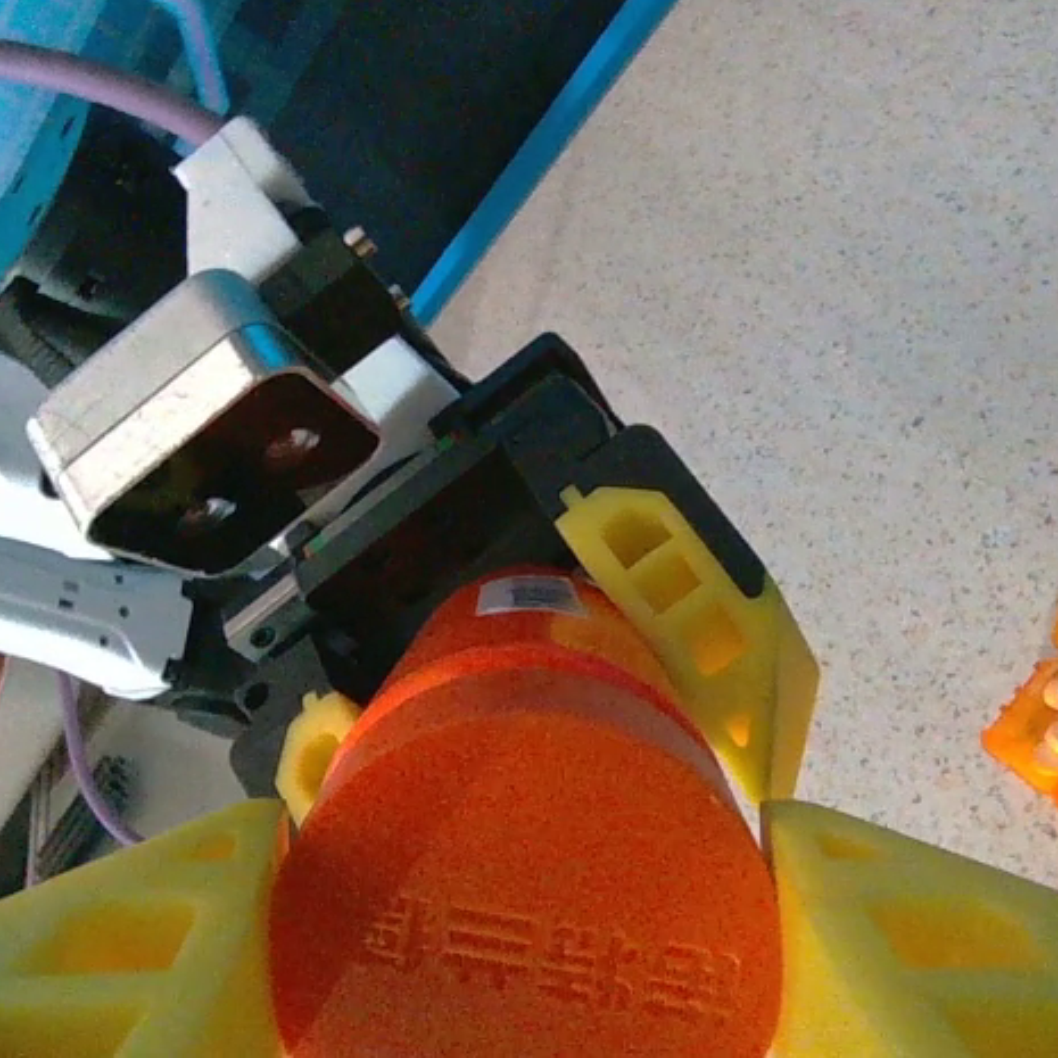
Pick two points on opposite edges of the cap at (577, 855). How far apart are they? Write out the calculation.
Real span ≈ 4.1 cm
Endpoints: (287, 855), (761, 855)
Apparent span = 761 − 287 = 474 px
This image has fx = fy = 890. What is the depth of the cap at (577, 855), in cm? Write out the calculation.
Depth = focal length × real span ÷ apparent span = 890 × 4.1 ÷ 474 = 7.7 cm
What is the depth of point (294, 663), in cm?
17.5
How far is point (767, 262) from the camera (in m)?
0.475
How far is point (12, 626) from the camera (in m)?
0.436
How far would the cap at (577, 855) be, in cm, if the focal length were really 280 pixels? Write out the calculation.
Depth = focal length × real span ÷ apparent span = 280 × 4.1 ÷ 474 = 2.4 cm
